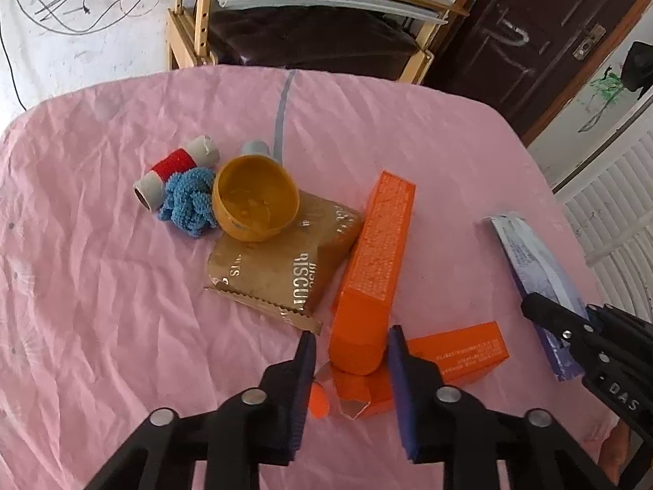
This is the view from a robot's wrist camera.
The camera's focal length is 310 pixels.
After the wrist spins the camera 360 degrees about its viewing axis, where does the blue yarn wad appear, left or right?
A. left
B. right
A.
Sliding the blue yarn wad straight sideways out of the frame, which way is the longer trip, right or left?
A. right
B. left
A.
